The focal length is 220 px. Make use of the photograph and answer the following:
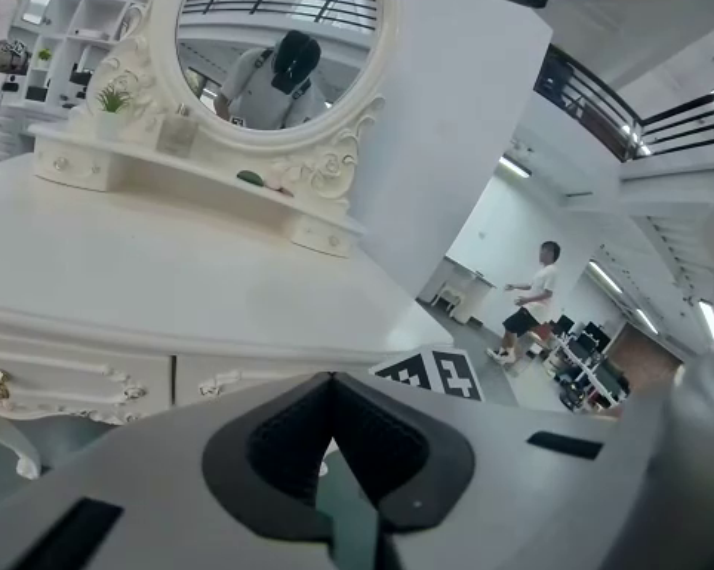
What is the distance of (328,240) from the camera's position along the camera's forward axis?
0.504m

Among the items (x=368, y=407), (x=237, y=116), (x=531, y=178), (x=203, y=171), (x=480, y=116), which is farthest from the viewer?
(x=531, y=178)

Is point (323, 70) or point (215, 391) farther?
point (323, 70)

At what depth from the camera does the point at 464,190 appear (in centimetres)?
77.3

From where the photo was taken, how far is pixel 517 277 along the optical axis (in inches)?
130.06

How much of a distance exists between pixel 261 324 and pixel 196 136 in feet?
1.321

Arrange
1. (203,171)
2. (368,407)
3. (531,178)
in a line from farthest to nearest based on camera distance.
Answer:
(531,178), (203,171), (368,407)

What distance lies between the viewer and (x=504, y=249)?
3.243 m

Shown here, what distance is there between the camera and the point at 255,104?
384 millimetres

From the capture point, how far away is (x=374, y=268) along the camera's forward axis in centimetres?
63.2

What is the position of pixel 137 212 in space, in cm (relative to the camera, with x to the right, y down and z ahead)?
(-36.4, -11.3, 25.9)

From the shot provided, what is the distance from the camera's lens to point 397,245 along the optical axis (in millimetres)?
856

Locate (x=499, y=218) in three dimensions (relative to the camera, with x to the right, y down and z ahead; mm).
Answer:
(2264, -992, 3151)

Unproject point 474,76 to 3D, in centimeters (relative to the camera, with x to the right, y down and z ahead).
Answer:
(47.7, -77.6, 60.0)

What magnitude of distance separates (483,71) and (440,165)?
0.442 meters

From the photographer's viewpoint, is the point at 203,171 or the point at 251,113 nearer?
the point at 203,171

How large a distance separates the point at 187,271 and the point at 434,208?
810mm

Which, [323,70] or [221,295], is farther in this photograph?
[323,70]

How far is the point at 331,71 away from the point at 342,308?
564 millimetres

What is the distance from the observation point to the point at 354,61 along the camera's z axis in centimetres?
40.5

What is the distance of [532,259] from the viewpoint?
10.510 feet

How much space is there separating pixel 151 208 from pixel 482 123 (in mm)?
1047

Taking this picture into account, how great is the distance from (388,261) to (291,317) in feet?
2.126
